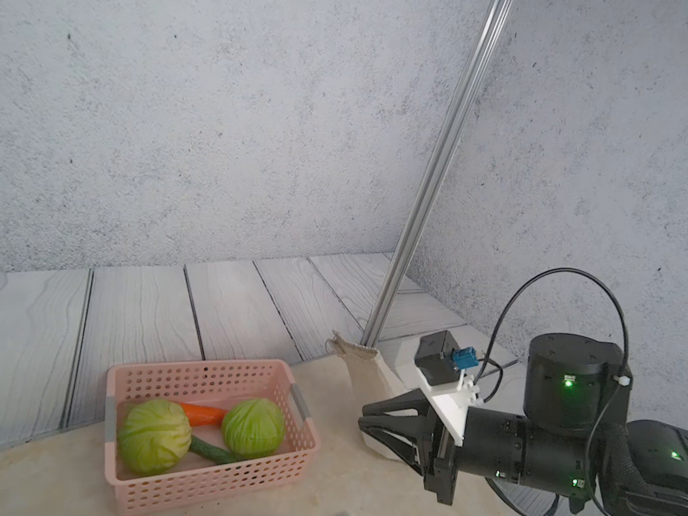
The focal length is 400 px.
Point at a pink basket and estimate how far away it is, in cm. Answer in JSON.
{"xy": [216, 384], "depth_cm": 70.6}
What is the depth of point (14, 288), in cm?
49.3
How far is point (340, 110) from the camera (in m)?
0.676
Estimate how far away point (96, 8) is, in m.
0.416
